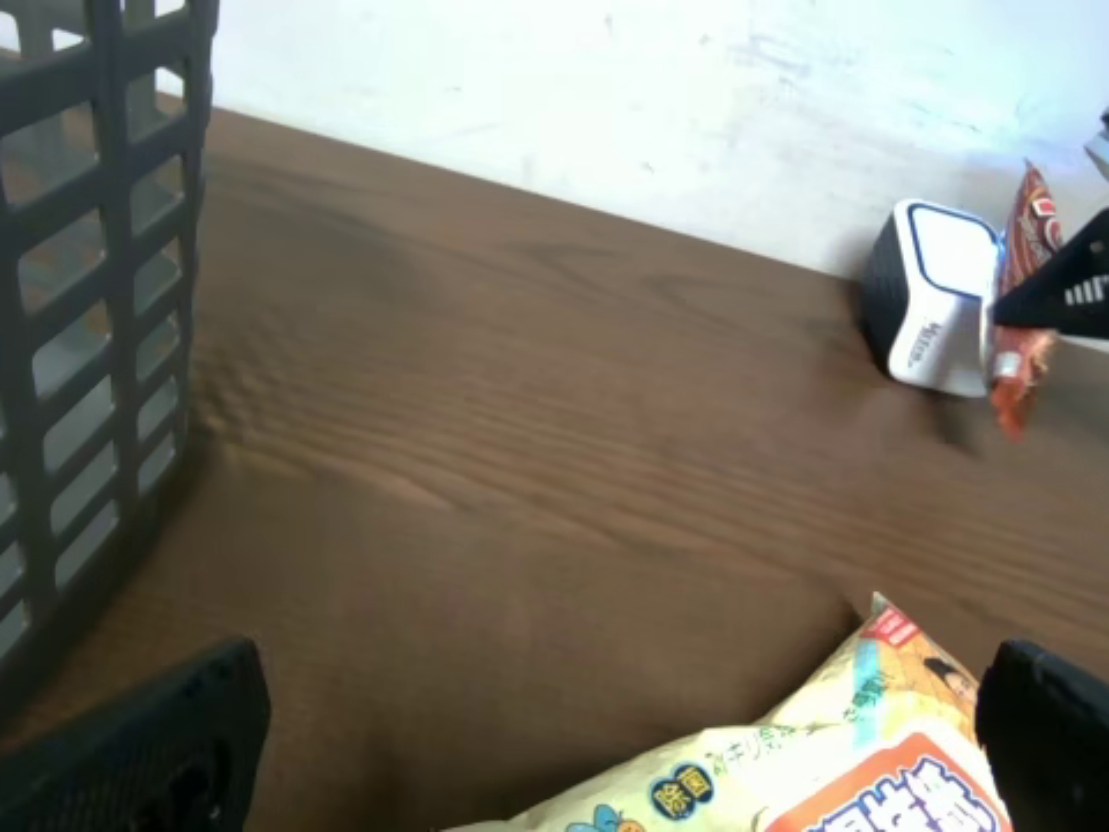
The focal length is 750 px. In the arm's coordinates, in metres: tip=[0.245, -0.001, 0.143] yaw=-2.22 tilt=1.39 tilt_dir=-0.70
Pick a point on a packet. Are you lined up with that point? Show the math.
Packet: at (860, 761)
Going straight down, the gripper lands: below the picture
Offset right in the picture: about 0.106 m
Offset up in the picture: about 0.062 m
Picture right, in the arm's axes = (cos(yaw), sin(yaw)) = (cos(-2.22), sin(-2.22)) = (-0.605, -0.797)
Picture up, in the arm's axes = (-sin(yaw), cos(yaw)) = (0.797, -0.605)
Move = offset right * picture right + offset up * picture up = 0.106 * (-0.605, -0.797) + 0.062 * (0.797, -0.605) = (-0.015, -0.122) m
Target = tip + move = (0.245, -0.001) + (-0.015, -0.122) = (0.230, -0.123) m
Length of the move = sqrt((-0.015)^2 + (-0.122)^2) = 0.123 m
Lined up (within 0.02 m)? 0.123 >= 0.02, so no
